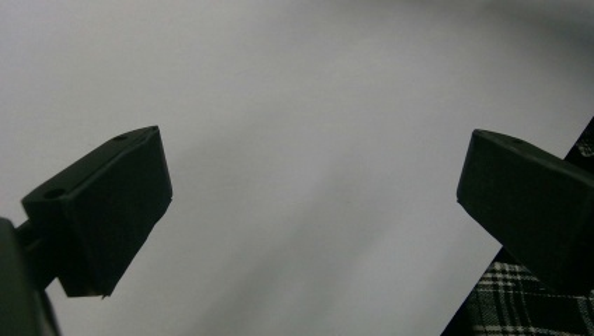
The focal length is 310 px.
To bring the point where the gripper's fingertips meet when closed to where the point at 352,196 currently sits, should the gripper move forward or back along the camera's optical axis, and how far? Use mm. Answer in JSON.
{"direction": "forward", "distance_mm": 71}

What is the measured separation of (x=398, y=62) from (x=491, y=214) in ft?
0.615

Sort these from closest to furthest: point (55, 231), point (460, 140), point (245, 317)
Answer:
point (55, 231)
point (245, 317)
point (460, 140)

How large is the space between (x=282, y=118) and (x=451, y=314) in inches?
5.84

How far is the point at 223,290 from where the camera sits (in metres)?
0.150

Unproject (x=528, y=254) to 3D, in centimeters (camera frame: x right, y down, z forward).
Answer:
(5.3, 2.0, 6.9)

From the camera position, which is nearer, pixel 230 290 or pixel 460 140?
pixel 230 290

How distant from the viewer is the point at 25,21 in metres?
0.247

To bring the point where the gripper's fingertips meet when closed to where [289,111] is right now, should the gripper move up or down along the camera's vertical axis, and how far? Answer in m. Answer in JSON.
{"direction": "up", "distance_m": 0.035}

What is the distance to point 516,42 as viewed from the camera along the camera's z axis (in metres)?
0.256

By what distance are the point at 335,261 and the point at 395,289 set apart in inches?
1.30

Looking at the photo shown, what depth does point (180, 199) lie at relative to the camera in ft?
0.570

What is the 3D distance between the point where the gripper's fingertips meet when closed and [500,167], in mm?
57

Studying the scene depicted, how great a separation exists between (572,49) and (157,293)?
35.7 cm

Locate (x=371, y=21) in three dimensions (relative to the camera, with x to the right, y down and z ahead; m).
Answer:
(0.065, -0.127, 0.263)

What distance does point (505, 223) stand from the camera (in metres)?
0.075

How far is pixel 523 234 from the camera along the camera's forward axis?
0.071 m

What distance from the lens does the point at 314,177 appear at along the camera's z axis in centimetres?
18.4

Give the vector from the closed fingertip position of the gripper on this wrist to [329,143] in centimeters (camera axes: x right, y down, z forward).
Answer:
(1.6, -1.1, 9.0)

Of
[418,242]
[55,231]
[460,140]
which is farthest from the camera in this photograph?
[460,140]

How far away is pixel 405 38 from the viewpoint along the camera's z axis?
25.3 centimetres

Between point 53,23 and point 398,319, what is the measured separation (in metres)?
0.331

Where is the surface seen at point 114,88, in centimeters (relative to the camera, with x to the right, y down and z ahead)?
(-13.0, -5.6, 21.4)

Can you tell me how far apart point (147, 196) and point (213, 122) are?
0.422 ft

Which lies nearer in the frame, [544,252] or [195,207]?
[544,252]

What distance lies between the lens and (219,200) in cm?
17.4

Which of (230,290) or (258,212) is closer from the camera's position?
(230,290)
